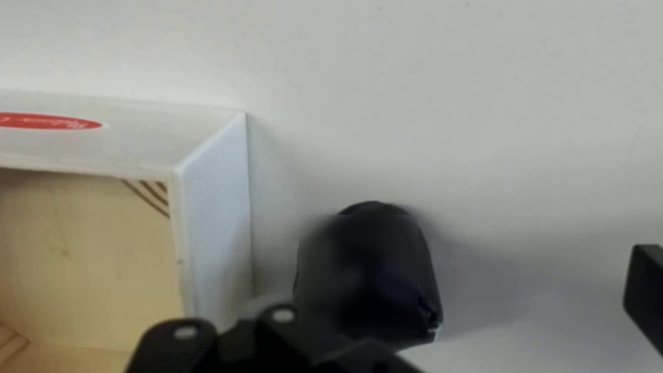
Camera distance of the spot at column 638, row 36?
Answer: Close to 7.2 in.
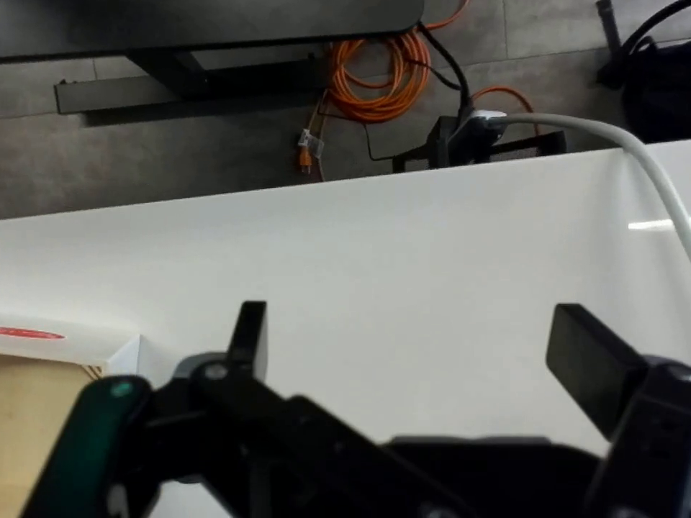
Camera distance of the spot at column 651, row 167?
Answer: Close to 15.0 in.
